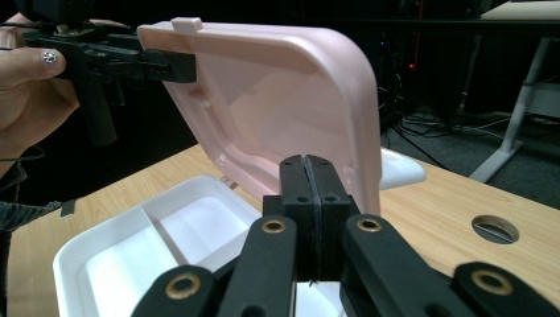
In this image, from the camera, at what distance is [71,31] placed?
238 millimetres

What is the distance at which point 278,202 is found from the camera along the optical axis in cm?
8.9

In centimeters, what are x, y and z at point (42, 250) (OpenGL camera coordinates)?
(-36.8, -14.3, -44.3)

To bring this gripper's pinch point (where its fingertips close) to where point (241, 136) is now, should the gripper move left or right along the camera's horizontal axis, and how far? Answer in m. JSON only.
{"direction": "left", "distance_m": 0.045}

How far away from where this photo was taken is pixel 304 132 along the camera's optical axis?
19.2cm

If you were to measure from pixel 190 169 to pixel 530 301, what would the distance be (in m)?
0.576

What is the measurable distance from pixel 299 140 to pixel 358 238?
14.2 cm

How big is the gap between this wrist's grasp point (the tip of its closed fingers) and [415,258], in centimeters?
6.0

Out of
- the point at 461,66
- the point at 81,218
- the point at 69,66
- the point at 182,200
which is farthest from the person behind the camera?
the point at 461,66

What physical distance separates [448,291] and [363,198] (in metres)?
0.085

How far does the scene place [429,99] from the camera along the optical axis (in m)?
1.911

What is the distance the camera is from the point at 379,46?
1.593 m

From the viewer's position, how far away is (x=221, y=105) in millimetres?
259

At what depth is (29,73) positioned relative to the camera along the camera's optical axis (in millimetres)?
211

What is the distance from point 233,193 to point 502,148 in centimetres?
169.4

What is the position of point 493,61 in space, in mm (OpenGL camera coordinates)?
(1253, 568, -1669)

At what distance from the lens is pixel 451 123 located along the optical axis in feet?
5.485

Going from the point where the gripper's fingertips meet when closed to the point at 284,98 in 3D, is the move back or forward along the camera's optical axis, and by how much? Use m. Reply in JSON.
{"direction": "forward", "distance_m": 0.074}

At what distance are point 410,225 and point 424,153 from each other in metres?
1.380

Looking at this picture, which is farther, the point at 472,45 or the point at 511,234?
the point at 472,45

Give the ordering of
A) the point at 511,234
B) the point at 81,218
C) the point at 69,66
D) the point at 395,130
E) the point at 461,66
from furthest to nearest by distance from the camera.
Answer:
the point at 395,130 → the point at 461,66 → the point at 81,218 → the point at 511,234 → the point at 69,66

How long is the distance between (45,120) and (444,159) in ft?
5.574

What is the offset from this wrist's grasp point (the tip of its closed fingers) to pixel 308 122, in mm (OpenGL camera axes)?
(9, 29, -70)

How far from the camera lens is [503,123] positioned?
1.663 m

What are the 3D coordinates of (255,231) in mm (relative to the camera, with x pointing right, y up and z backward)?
(-6, -17, -67)

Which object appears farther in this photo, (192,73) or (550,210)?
(550,210)

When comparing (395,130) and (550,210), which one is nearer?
(550,210)
